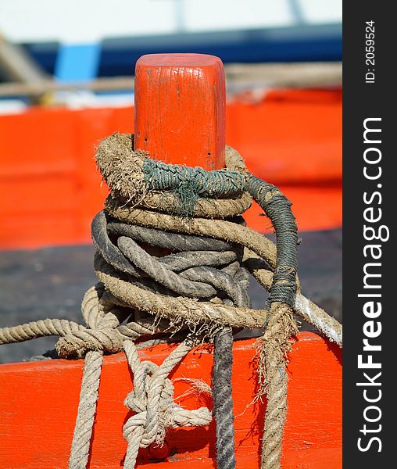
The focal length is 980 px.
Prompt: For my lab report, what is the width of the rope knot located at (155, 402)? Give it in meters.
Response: Roughly 0.13m.

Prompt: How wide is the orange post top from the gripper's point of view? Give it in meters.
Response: Roughly 0.14m.

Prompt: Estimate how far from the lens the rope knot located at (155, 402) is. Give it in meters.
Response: Roughly 1.46m.

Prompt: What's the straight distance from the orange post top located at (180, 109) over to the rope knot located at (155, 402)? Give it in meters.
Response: Roughly 0.45m.

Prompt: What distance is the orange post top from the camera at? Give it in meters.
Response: Roughly 1.53m.

